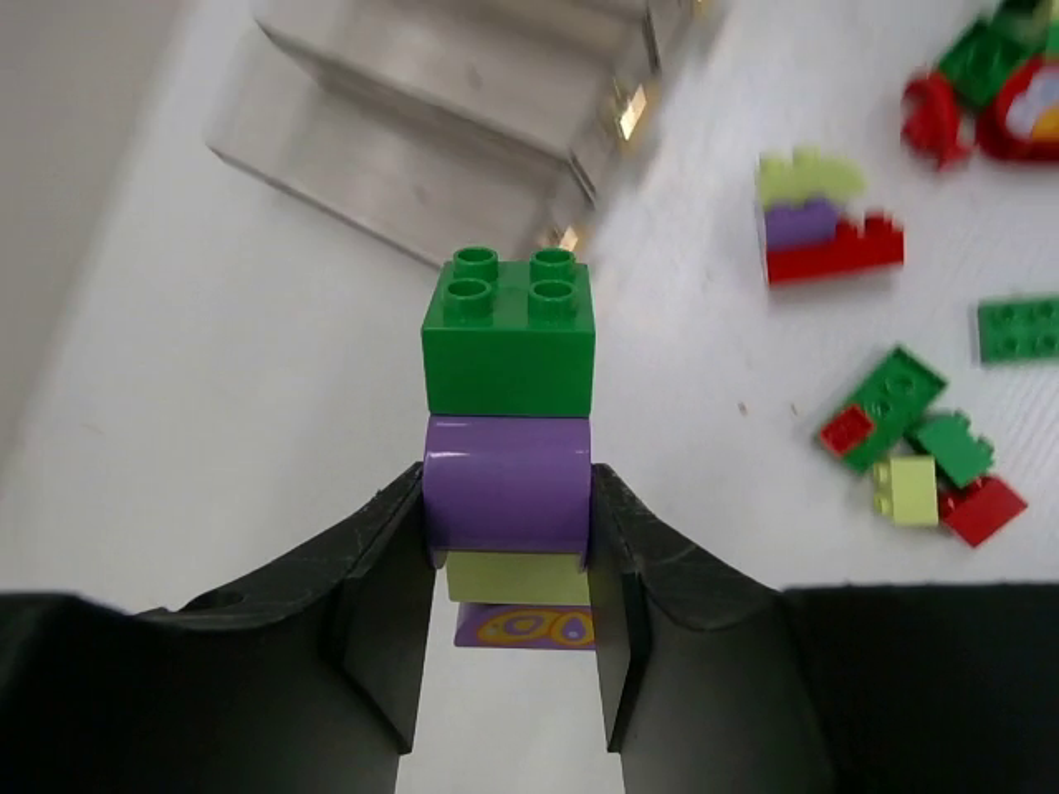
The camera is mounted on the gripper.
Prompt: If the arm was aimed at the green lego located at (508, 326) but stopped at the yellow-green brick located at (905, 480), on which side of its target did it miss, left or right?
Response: right

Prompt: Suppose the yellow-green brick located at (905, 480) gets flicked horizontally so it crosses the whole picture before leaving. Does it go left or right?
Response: left

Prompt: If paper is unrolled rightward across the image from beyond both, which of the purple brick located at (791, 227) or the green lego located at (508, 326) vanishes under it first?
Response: the green lego

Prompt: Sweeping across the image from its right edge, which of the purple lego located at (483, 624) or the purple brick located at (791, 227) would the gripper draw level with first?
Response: the purple brick

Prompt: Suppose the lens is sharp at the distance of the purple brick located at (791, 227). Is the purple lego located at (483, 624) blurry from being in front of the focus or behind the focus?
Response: in front of the focus

